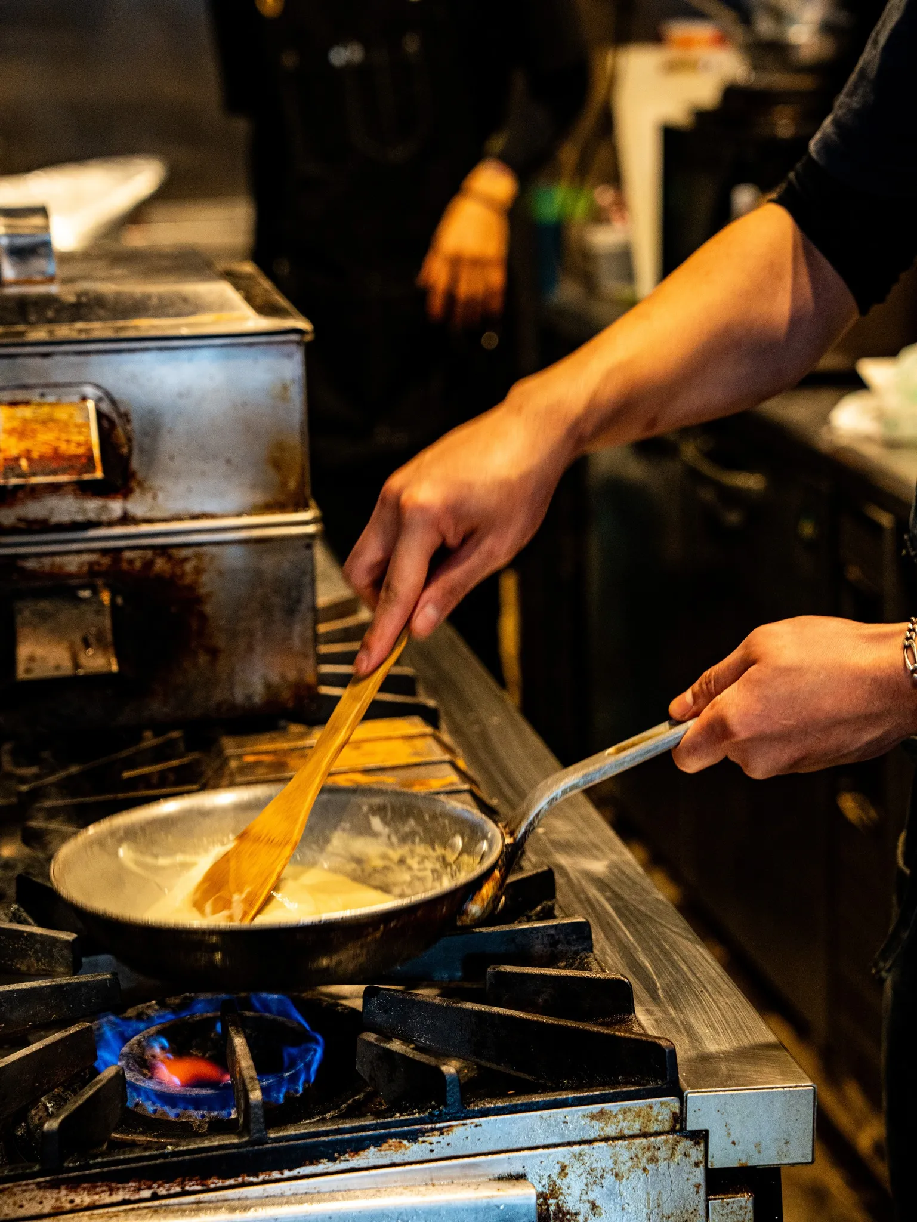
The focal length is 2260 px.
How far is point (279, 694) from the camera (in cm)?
162.5
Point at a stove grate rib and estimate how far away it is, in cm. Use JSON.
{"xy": [522, 1041], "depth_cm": 117.9}
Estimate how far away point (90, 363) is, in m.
1.527
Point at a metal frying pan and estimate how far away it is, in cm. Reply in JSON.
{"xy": [340, 838], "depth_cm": 138.2}
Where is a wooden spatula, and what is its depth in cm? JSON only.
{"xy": [284, 814], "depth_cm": 130.8}
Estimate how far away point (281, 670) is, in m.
1.621
